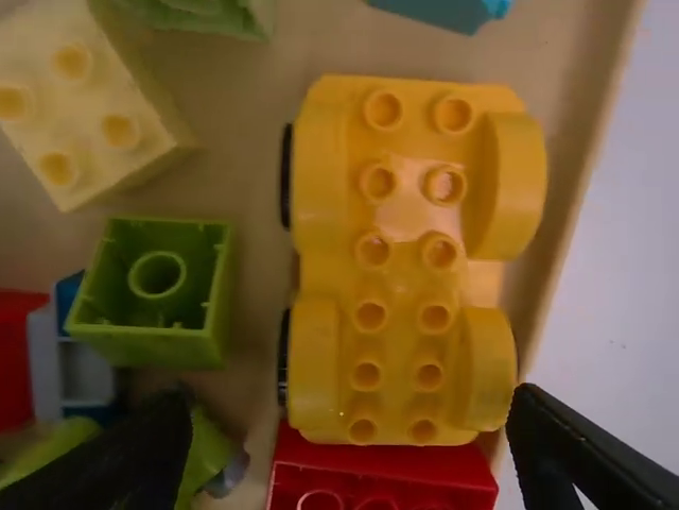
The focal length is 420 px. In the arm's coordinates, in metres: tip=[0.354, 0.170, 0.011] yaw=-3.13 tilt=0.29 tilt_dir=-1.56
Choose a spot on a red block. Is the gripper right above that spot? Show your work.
Red block: pixel (382, 478)
Where the gripper would land: (350, 396)
Offset right in the picture ≈ 0.010 m
Offset up in the picture ≈ -0.029 m
Picture right, in the arm's axes = (cos(yaw), sin(yaw)) = (cos(-3.13), sin(-3.13)) = (-1.000, -0.012)
Picture up, in the arm's axes = (-sin(yaw), cos(yaw)) = (0.012, -1.000)
Move = offset right * picture right + offset up * picture up = 0.010 * (-1.000, -0.012) + (-0.029) * (0.012, -1.000) = (-0.010, 0.029) m
Target = tip + move = (0.354, 0.170) + (-0.010, 0.029) = (0.344, 0.199) m
Distance to move = sqrt((-0.010)^2 + 0.029^2) = 0.031 m
Lined up (within 0.02 m)? 0.031 >= 0.02, so no
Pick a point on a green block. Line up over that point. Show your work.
Green block: pixel (155, 293)
Where the gripper would land: (350, 396)
Offset right in the picture ≈ -0.050 m
Offset up in the picture ≈ 0.024 m
Picture right, in the arm's axes = (cos(yaw), sin(yaw)) = (cos(-3.13), sin(-3.13)) = (-1.000, -0.012)
Picture up, in the arm's axes = (-sin(yaw), cos(yaw)) = (0.012, -1.000)
Move = offset right * picture right + offset up * picture up = -0.050 * (-1.000, -0.012) + 0.024 * (0.012, -1.000) = (0.050, -0.023) m
Target = tip + move = (0.354, 0.170) + (0.050, -0.023) = (0.404, 0.147) m
Distance to move = sqrt(0.050^2 + (-0.023)^2) = 0.055 m
Lined up before moving (within 0.02 m)? 0.055 >= 0.02, so no
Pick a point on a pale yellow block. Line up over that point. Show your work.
Pale yellow block: pixel (90, 105)
Where the gripper would land: (350, 396)
Offset right in the picture ≈ -0.057 m
Offset up in the picture ≈ 0.069 m
Picture right, in the arm's axes = (cos(yaw), sin(yaw)) = (cos(-3.13), sin(-3.13)) = (-1.000, -0.012)
Picture up, in the arm's axes = (-sin(yaw), cos(yaw)) = (0.012, -1.000)
Move = offset right * picture right + offset up * picture up = -0.057 * (-1.000, -0.012) + 0.069 * (0.012, -1.000) = (0.058, -0.068) m
Target = tip + move = (0.354, 0.170) + (0.058, -0.068) = (0.412, 0.102) m
Distance to move = sqrt(0.058^2 + (-0.068)^2) = 0.089 m
Lined up before moving (within 0.02 m)? 0.089 >= 0.02, so no
